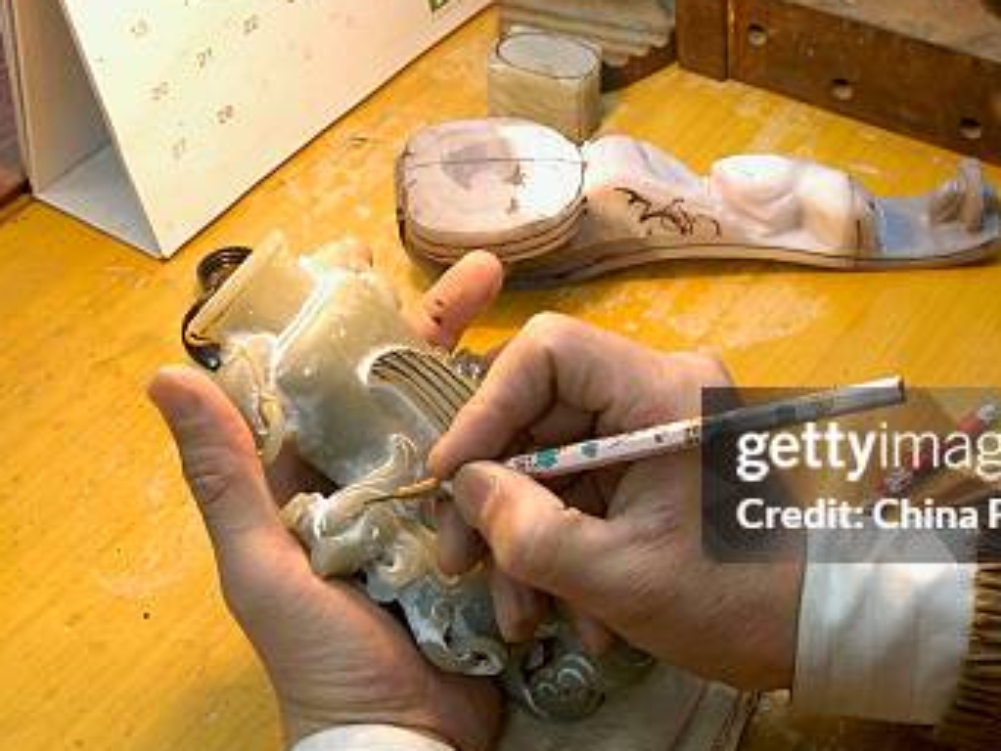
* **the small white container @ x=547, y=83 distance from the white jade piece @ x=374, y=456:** 223 millimeters
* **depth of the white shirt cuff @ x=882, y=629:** 722 millimeters
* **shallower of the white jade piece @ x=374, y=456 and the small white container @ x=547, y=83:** The white jade piece
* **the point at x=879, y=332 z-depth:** 884 millimeters
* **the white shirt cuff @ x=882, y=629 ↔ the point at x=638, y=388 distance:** 105 millimeters
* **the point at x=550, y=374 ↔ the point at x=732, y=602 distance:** 91 millimeters
